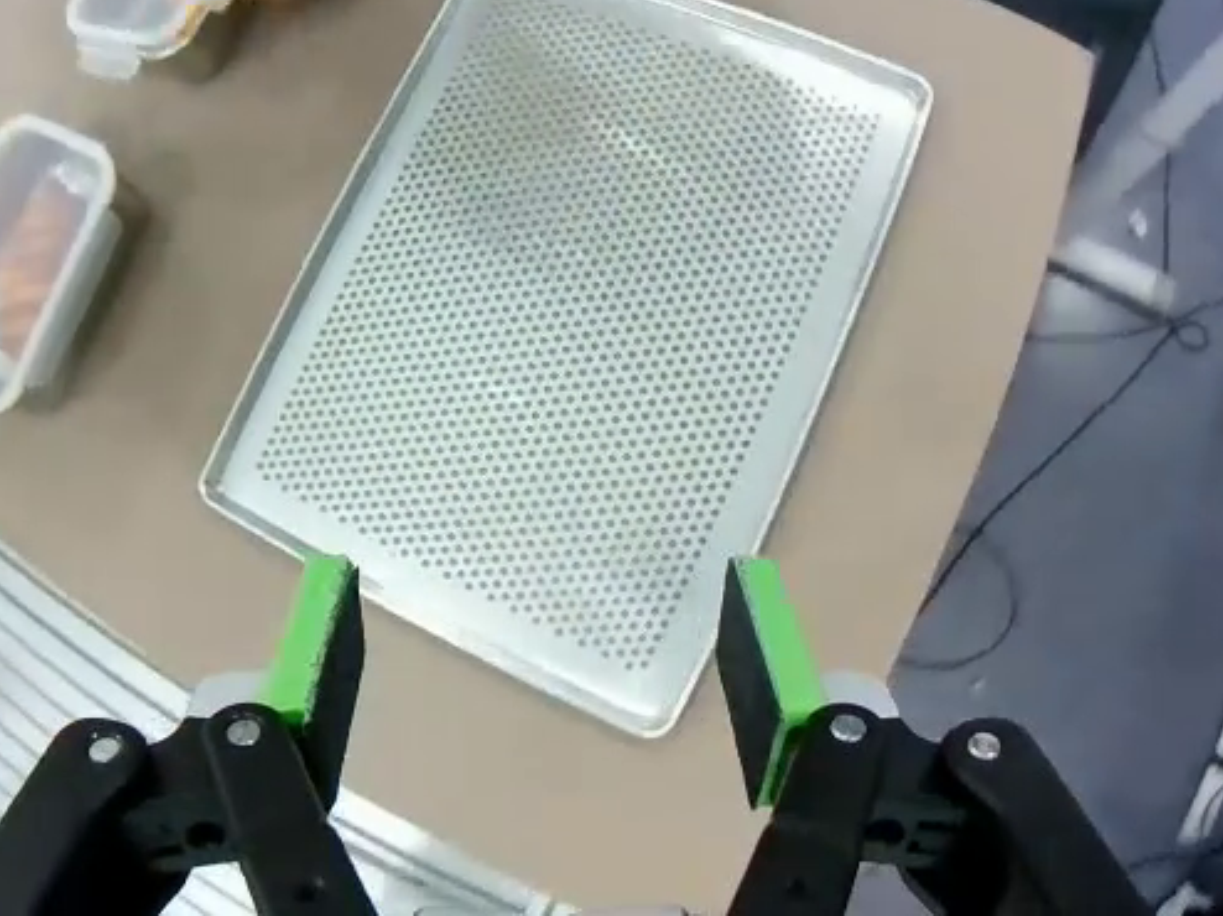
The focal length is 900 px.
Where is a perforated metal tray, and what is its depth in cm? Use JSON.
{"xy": [583, 325], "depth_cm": 50.3}
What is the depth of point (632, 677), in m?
0.456
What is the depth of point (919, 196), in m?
0.487
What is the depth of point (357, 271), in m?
0.533
